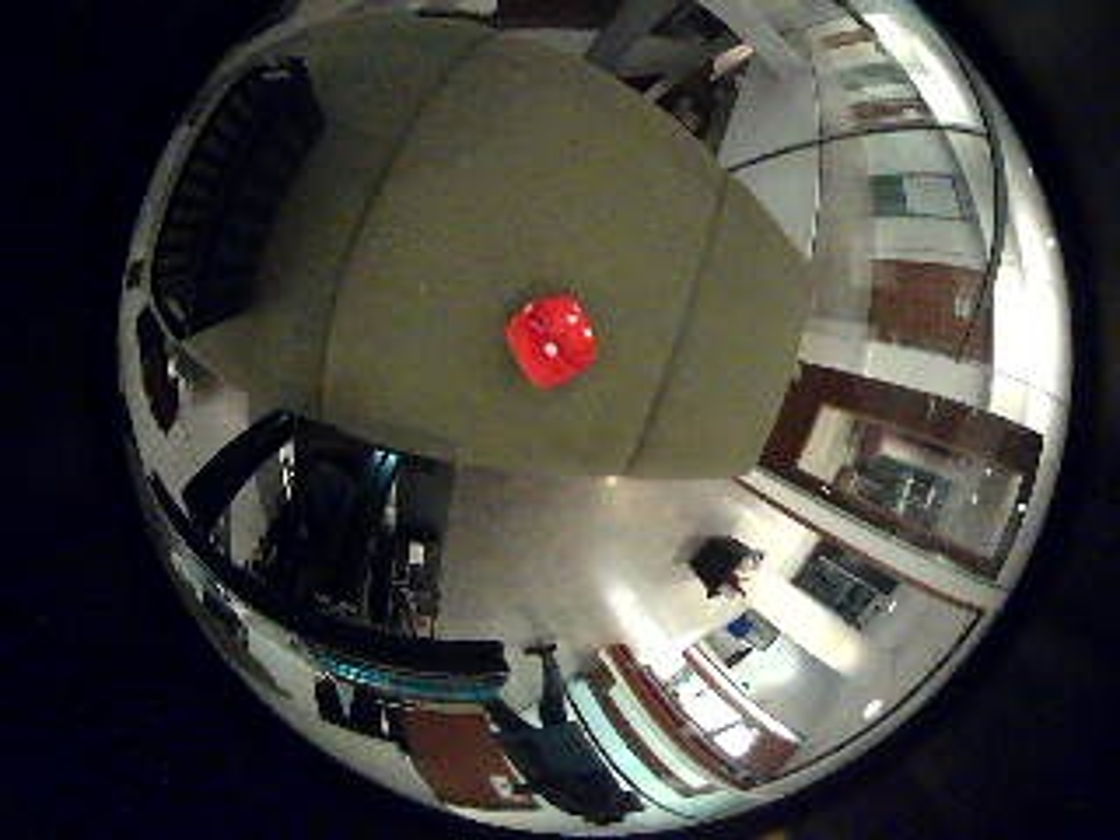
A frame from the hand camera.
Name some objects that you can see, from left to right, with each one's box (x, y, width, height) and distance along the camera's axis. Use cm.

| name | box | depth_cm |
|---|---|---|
| red dice | [504, 294, 94, 94] | 33.1 |
| black chair | [690, 536, 73, 62] | 135.5 |

